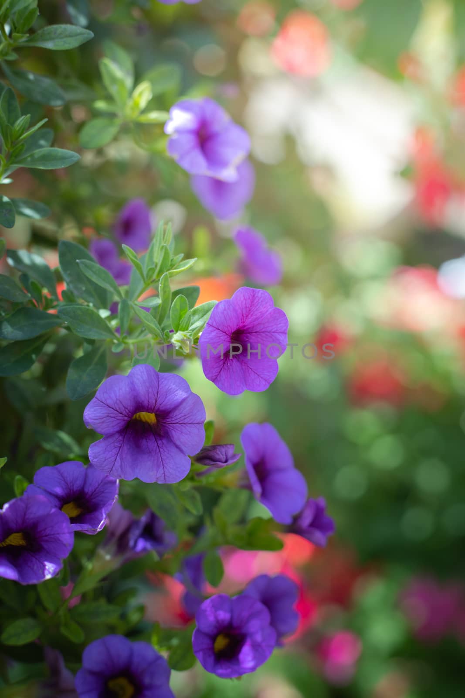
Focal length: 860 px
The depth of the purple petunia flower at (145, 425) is 0.231 m.
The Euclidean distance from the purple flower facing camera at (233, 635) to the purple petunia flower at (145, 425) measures 0.066 m.
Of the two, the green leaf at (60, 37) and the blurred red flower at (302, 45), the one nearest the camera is the green leaf.
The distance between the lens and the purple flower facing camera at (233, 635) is 0.242 m.
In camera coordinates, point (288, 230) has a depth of 0.572 m.
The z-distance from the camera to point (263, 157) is 0.546 m.
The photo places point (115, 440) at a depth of 0.222 m.
